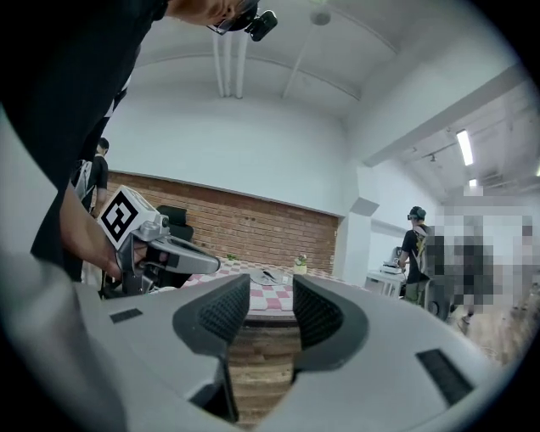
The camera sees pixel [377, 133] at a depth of 3.6 feet.
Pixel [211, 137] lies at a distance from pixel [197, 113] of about 1.7 feet.
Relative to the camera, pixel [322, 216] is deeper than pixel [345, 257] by 0.7 feet.
